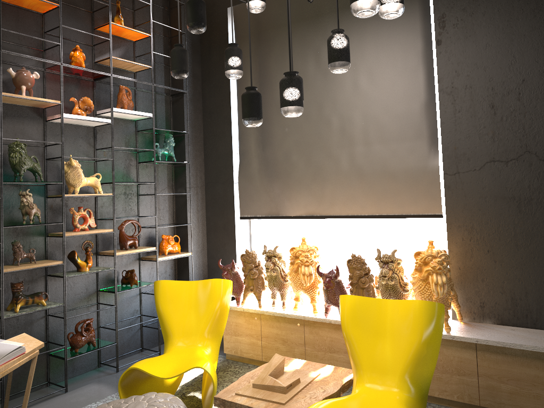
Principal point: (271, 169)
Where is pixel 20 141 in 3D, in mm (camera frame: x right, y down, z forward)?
(-2110, -243, 3949)

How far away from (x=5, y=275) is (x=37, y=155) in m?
1.02

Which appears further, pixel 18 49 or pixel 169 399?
pixel 18 49

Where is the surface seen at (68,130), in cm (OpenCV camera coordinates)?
(-187, -36, 432)

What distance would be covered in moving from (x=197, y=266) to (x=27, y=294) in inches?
72.2

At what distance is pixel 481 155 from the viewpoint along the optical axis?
357 centimetres

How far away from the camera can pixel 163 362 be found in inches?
133

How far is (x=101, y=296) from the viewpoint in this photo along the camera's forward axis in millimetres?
4477

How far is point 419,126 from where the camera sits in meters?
4.06

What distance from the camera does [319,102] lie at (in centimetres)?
464

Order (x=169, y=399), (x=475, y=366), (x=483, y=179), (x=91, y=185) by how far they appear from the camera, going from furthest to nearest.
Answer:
(x=91, y=185)
(x=483, y=179)
(x=475, y=366)
(x=169, y=399)

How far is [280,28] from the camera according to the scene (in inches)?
193

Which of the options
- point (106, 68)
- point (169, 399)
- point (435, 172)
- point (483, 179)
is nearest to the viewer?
point (169, 399)

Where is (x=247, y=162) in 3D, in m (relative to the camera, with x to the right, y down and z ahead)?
(-0.27, -0.08, 5.14)

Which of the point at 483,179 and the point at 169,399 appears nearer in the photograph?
the point at 169,399

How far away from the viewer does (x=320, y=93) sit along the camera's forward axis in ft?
15.2

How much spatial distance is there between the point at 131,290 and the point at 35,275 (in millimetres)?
850

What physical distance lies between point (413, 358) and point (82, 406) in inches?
99.7

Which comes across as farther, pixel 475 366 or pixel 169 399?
pixel 475 366

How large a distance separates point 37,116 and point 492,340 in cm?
396

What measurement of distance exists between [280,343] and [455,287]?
1.55 meters

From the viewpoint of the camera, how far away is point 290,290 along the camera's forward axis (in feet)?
14.4

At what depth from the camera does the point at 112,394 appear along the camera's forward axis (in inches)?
148
